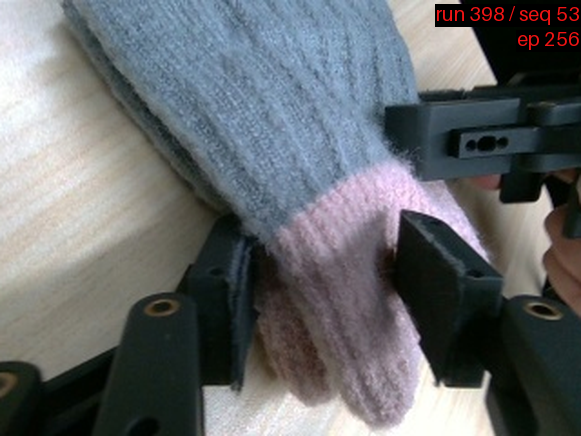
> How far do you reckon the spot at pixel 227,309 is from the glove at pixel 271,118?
2.1 in
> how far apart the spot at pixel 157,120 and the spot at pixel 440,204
3.5 in
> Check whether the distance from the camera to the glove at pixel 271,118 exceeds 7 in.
no
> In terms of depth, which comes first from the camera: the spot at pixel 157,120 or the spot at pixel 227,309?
the spot at pixel 227,309
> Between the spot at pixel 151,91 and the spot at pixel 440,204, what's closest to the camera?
the spot at pixel 151,91
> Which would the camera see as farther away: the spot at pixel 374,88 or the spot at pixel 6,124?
the spot at pixel 374,88
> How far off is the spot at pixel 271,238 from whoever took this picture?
3.4 in
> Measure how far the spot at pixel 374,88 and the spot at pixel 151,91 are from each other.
3.0 in
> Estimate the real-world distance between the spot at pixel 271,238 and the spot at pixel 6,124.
2.4 in
